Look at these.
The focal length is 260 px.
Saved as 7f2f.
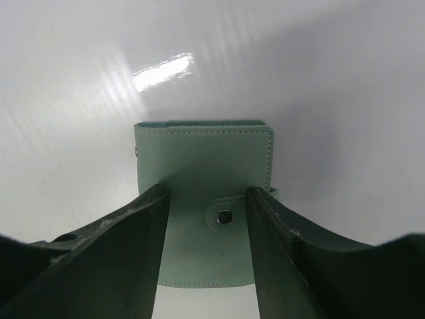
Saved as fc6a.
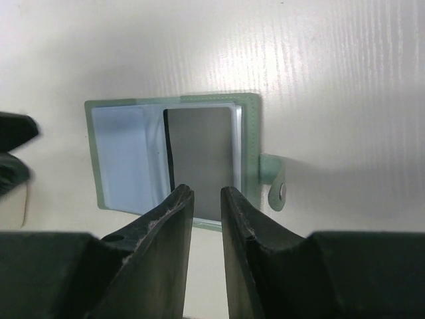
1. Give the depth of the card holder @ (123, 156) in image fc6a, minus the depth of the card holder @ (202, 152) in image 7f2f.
3 inches
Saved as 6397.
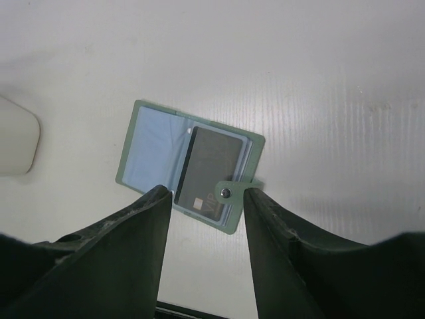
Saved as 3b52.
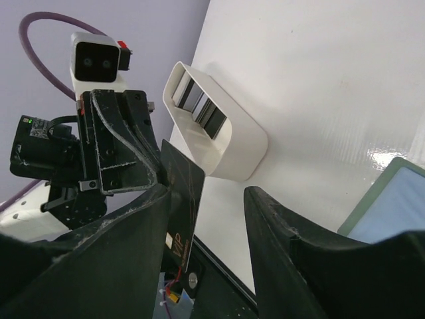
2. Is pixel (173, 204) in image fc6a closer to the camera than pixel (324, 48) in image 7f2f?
yes
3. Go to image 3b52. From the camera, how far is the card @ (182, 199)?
about 7 inches
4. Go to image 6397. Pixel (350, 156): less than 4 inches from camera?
no
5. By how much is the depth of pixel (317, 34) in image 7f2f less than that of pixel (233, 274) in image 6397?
5 inches
